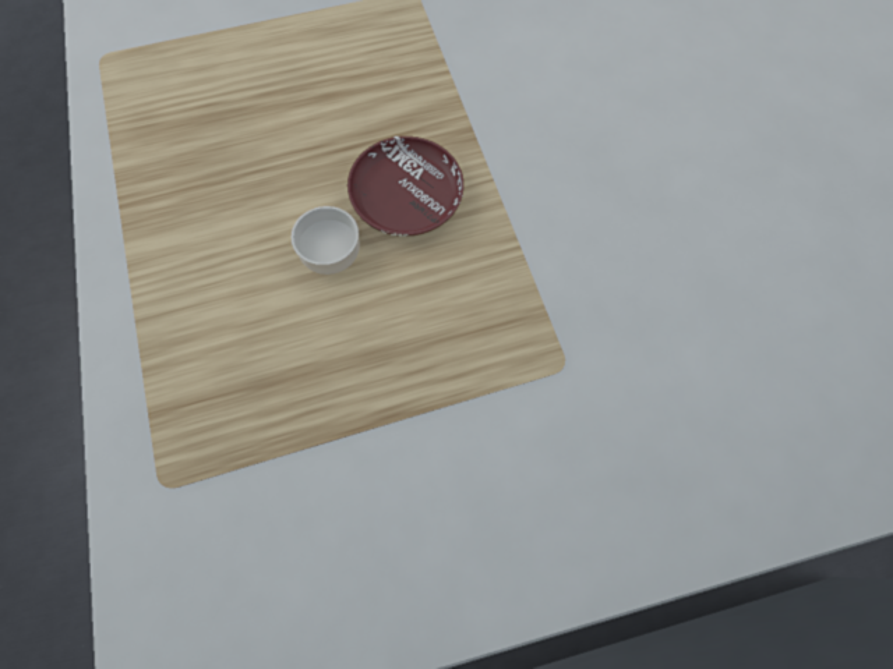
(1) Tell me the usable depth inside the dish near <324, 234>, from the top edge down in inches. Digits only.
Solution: 0.7
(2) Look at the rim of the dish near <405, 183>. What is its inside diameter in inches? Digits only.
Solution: 3.9
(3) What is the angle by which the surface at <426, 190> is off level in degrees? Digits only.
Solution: 0
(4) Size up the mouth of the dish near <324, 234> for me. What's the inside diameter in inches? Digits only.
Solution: 2.1
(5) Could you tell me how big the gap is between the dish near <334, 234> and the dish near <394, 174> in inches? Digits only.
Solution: 0.3
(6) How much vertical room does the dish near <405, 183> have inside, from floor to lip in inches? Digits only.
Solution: 0.5
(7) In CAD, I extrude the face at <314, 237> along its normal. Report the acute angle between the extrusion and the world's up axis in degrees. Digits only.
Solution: 0
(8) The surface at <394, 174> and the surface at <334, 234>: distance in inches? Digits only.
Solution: 3.2
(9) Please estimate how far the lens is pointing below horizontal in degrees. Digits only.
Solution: 69
